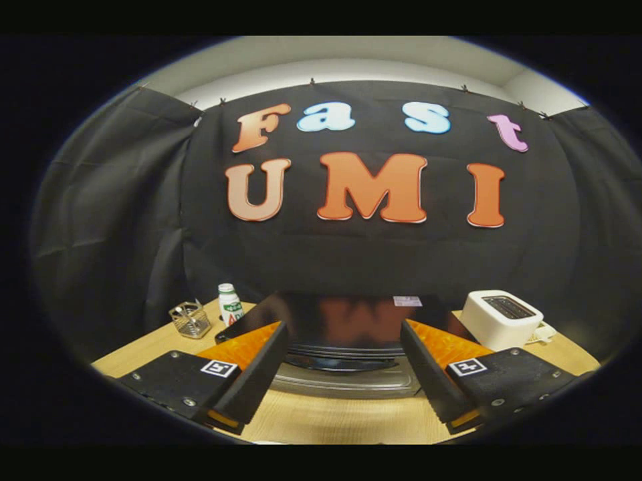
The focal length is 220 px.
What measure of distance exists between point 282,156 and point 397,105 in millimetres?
463

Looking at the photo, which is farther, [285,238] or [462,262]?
[285,238]

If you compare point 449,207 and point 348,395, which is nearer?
point 348,395

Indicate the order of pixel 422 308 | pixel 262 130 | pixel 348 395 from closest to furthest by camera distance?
pixel 348 395, pixel 422 308, pixel 262 130

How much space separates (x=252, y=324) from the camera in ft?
0.999

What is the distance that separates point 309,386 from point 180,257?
99.4cm

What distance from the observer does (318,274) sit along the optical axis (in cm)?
76.5

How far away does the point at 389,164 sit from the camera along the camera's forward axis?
634 millimetres

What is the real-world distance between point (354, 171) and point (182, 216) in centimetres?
84.8

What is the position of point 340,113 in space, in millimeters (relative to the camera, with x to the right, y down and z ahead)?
(54, -516, 652)

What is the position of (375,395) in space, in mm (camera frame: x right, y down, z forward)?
(77, 281, 253)

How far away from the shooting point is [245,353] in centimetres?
9.8

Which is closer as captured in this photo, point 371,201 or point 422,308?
point 422,308

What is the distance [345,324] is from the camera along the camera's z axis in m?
0.314

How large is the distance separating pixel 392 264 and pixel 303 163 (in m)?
0.497

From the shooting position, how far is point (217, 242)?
0.884 meters

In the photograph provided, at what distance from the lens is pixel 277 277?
0.816m

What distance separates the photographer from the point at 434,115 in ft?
1.861

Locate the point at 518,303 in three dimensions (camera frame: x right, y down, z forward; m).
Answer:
(0.470, 0.172, 0.344)

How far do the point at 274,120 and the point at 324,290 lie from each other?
0.770 metres

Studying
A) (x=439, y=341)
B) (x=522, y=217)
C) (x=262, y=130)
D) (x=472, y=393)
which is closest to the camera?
(x=472, y=393)

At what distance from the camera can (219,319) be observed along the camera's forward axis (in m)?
0.622

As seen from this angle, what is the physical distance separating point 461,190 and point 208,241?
1026 mm
